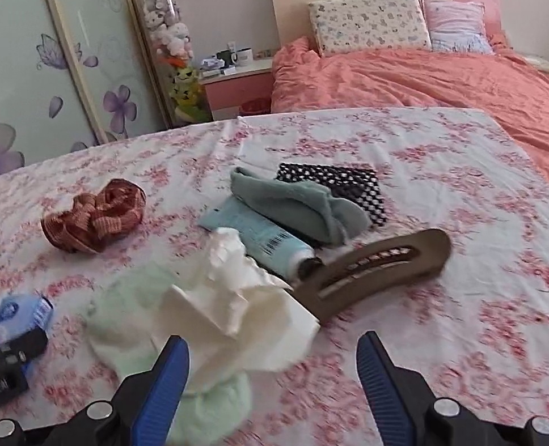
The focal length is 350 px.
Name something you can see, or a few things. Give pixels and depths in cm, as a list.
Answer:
- crumpled cream paper tissue (236, 309): 15.3 cm
- light blue squeeze tube (259, 236): 22.8 cm
- folded teal cloth (299, 213): 23.5 cm
- pale green sock (208, 411): 14.1 cm
- brown striped fabric scrunchie (94, 216): 26.2 cm
- black-and-white dotted cloth (350, 185): 26.4 cm

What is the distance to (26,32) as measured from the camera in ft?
3.356

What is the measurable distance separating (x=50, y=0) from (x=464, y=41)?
86.73 inches

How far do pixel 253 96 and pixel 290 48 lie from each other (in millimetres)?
352

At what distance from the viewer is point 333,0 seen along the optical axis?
1716 millimetres

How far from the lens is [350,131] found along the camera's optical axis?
14.64 inches

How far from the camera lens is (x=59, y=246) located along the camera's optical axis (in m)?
0.274

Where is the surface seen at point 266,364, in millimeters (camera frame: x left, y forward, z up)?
(4, 152, -65)

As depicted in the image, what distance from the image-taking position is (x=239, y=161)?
0.354m

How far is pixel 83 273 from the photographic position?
0.838 ft

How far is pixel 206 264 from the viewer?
0.169 meters

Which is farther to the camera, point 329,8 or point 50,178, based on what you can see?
point 329,8

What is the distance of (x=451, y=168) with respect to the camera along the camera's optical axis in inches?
11.47

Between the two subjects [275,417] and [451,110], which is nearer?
[275,417]

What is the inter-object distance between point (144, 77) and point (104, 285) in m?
2.239

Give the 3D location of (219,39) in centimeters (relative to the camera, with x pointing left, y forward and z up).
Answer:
(35.4, 205.9, 120.9)

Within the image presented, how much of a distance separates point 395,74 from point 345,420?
1.547 meters

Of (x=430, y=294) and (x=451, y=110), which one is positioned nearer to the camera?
(x=430, y=294)
